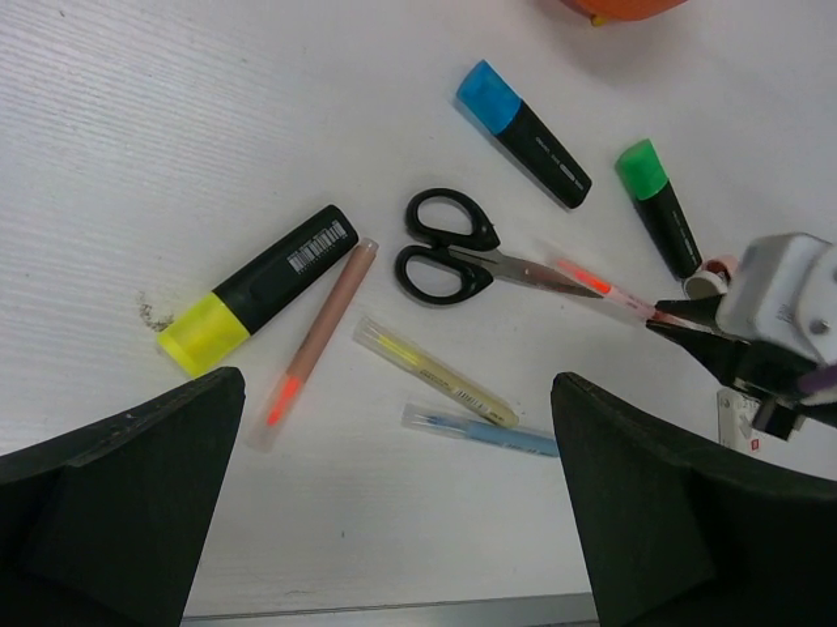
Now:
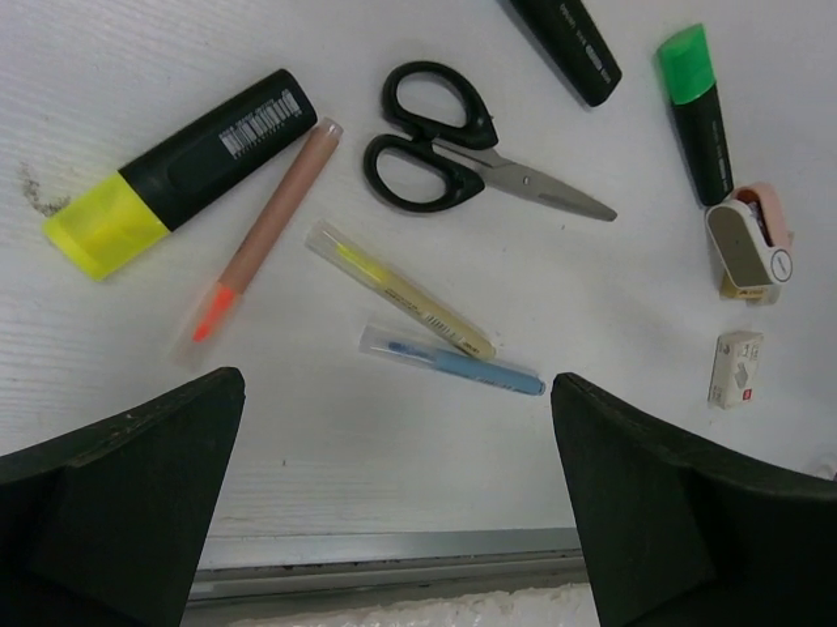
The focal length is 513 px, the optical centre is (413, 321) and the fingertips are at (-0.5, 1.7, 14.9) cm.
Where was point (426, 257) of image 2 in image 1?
[452, 341]
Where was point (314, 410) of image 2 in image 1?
[367, 482]
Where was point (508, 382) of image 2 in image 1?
[532, 446]
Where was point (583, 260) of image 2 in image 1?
[584, 333]
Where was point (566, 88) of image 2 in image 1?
[549, 197]
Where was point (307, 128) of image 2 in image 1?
[351, 247]
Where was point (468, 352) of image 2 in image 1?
[495, 421]
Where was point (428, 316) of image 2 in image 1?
[457, 391]
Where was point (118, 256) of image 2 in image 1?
[211, 358]
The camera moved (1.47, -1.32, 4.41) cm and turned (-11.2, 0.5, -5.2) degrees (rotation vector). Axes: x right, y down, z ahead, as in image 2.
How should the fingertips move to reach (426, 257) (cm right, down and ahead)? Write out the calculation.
Match in image 1: (452, 341)
Lens distortion: small
Corrected for the turn = (452, 341) rotated by (11.2, -0.5, 5.2) degrees = (450, 244)
Disparity in x = 450 − 426 = 24 px
Pixels from centre = 450 − 413 = 37 px
Depth = (focal length × move right − pixels from centre × move ahead) ÷ disparity = (513 × 1.47 − 37 × 4.41) ÷ 24 = (754.11 − 163.17) ÷ 24 = 590.94 ÷ 24 = 24.6 cm
Right of the camera = (x − centre x) × depth ÷ focal length = (426 − 413) × 24.6 ÷ 513 = 0.6 cm
Down from the camera = (y − centre y) × depth ÷ focal length = (257 − 321) × 24.6 ÷ 513 = -3.1 cm
Offset = (right, down, depth) − fingertips = (0.6, -3.1, 24.6) − (-0.5, 1.7, 14.9) = (1.1, -4.8, 9.7) cm
Between the fingers? no
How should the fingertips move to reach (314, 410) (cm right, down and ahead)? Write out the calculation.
Match in image 1: (367, 482)
Lens distortion: small
Corrected for the turn = (367, 482) rotated by (11.2, -0.5, 5.2) degrees = (355, 372)
Disparity in x = 355 − 314 = 41 px
Pixels from centre = 355 − 413 = -58 px
Depth = (focal length × move right − pixels from centre × move ahead) ÷ disparity = (513 × 1.47 − (-58) × 4.41) ÷ 41 = (754.11 − (-255.78)) ÷ 41 = 1009.89 ÷ 41 = 24.6 cm
Right of the camera = (x − centre x) × depth ÷ focal length = (314 − 413) × 24.6 ÷ 513 = -4.7 cm
Down from the camera = (y − centre y) × depth ÷ focal length = (410 − 321) × 24.6 ÷ 513 = 4.3 cm
Offset = (right, down, depth) − fingertips = (-4.7, 4.3, 24.6) − (-0.5, 1.7, 14.9) = (-4.2, 2.6, 9.7) cm
Between the fingers? no
